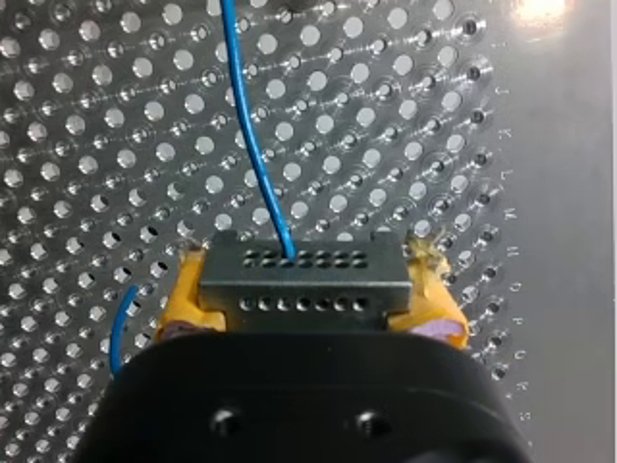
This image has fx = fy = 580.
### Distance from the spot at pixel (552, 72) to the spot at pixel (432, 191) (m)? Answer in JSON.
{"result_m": 0.082}

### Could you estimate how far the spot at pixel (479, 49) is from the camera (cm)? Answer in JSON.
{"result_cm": 29.1}

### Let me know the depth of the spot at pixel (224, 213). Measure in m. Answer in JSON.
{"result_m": 0.322}

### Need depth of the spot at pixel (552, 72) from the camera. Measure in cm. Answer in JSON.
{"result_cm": 29.3}

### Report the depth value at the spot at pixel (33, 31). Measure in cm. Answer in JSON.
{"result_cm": 29.7}

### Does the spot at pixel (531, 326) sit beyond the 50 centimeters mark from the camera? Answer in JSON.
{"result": false}

